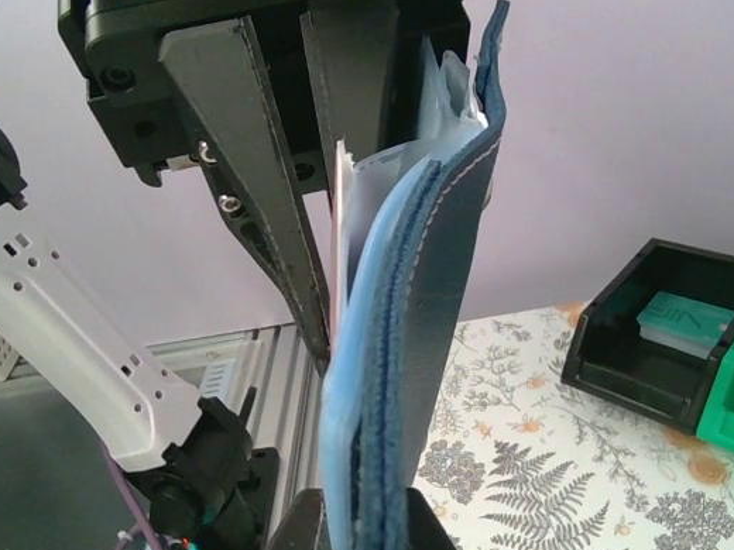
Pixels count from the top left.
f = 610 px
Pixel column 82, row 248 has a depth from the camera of 727mm.
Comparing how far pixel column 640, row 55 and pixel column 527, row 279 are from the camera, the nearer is pixel column 640, row 55.
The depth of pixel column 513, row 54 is 588mm.
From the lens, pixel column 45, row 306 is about 370mm away.
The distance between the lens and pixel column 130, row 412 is 403mm.
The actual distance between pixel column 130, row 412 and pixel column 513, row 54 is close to 464mm.
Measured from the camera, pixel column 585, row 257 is 711mm away.
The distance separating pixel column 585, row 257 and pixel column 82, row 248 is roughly 599mm.
